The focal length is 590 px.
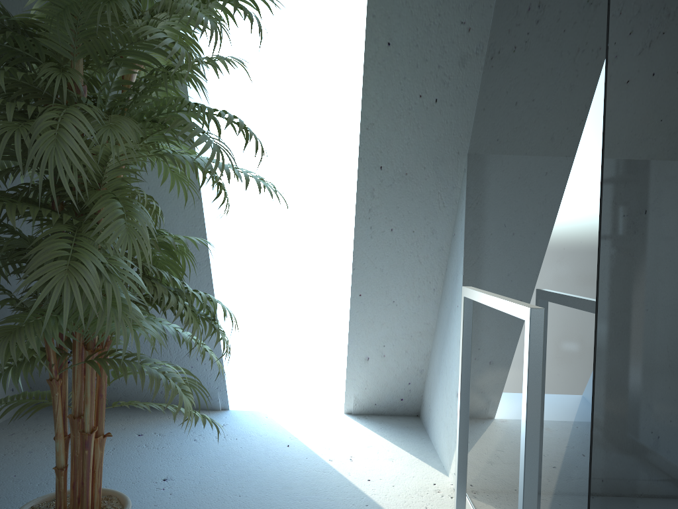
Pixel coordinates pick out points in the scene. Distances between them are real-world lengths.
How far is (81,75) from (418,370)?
2335mm

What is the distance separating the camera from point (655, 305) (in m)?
2.39

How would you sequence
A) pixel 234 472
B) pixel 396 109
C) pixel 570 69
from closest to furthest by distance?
pixel 570 69 < pixel 396 109 < pixel 234 472

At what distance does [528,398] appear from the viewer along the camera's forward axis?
117 cm

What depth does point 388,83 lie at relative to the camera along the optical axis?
2.21 meters

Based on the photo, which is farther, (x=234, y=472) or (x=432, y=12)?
(x=234, y=472)

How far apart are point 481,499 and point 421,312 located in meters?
1.08

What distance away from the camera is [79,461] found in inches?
59.9

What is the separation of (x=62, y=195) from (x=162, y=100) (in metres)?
0.37

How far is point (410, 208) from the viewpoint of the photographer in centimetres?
254

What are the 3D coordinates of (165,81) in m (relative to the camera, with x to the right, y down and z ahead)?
(-0.42, -0.42, 1.43)

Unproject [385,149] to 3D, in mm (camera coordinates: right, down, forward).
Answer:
(186, -425, 2375)

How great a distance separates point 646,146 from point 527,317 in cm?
155

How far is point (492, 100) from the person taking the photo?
200 cm

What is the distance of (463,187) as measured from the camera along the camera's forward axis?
7.98 feet

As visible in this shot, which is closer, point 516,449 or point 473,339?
point 516,449

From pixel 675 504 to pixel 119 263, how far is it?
2338 millimetres

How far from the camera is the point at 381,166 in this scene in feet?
7.94

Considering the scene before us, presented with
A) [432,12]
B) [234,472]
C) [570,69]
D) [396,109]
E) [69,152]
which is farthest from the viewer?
[234,472]

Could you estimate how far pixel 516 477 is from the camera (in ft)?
5.30

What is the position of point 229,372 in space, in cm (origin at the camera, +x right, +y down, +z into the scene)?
(-63, 67, 336)

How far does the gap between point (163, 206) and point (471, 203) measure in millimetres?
1306

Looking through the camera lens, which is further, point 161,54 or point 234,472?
point 234,472
